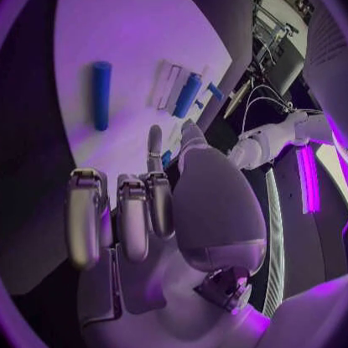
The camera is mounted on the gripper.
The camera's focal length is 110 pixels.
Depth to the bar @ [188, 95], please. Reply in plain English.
Roughly 0.147 metres from the viewpoint.
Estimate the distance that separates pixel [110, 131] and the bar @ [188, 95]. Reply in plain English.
0.114 metres or so.
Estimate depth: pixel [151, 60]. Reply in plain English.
Estimated at 0.093 metres.
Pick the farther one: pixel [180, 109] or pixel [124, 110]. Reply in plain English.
Pixel [180, 109] is the more distant one.
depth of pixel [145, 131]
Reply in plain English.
Approximately 0.180 metres.
